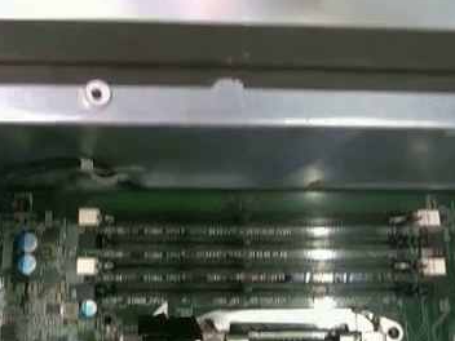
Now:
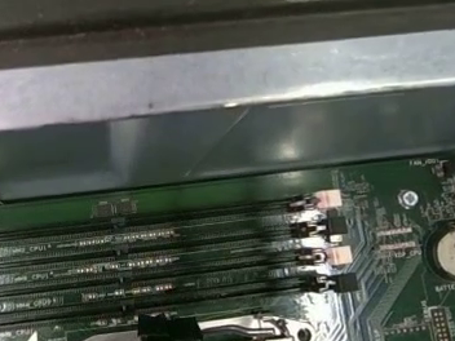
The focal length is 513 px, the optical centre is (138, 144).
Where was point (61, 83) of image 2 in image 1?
[406, 104]
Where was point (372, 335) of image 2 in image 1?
[452, 340]
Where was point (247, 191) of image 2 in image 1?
[355, 204]
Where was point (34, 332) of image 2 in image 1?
[165, 301]
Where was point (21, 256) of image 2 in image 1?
[159, 236]
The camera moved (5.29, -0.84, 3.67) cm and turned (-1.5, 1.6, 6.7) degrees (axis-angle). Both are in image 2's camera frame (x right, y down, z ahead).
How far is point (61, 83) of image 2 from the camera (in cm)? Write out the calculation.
Match in image 1: (406, 104)
Lens distortion: small
With the camera's turn undone = (406, 104) rotated by (1.5, -1.6, -6.7) degrees = (382, 61)
Parallax in x = 382 - 61 = 321 px
Pixels from centre = 382 - 138 = 244 px
Depth = (focal length * move right - pixels from centre * move ahead) / parallax = (513 * 5.29 - 244 * 3.67) / 321 = (2713.77 - 895.48) / 321 = 1818.29 / 321 = 5.7 cm
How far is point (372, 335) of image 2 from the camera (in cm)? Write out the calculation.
Match in image 1: (452, 340)
Lens distortion: too large to triangulate
Depth by eye: about 19.8 cm
